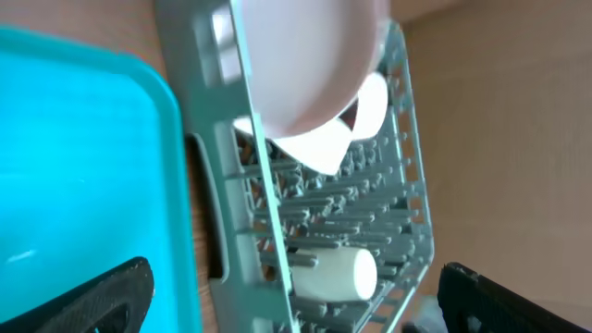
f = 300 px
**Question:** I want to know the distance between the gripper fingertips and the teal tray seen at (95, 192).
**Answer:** The teal tray seen at (95, 192) is 21.9 cm away.

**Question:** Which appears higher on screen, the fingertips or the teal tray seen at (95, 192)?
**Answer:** In the 2D image, the teal tray seen at (95, 192) appears higher than the fingertips.

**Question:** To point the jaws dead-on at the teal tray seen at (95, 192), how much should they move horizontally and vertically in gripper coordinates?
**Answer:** The in-plane displacement from the gripper axis to the teal tray seen at (95, 192) amounts to 16.3 cm to the left and 5.3 cm down.

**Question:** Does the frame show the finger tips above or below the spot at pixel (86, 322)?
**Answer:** The finger tips appear above the spot at pixel (86, 322) in the frame.

